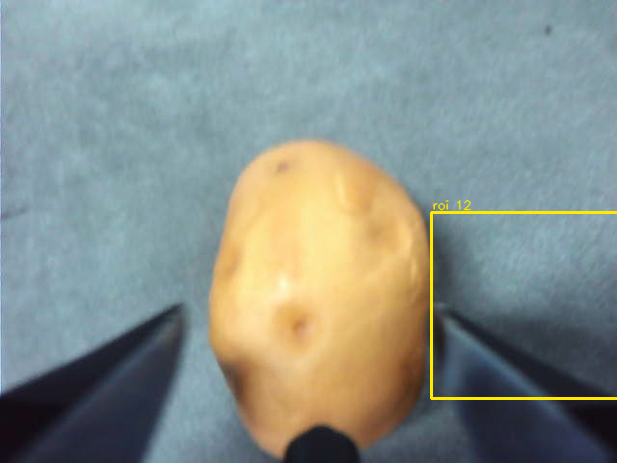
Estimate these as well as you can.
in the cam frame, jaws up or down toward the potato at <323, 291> up
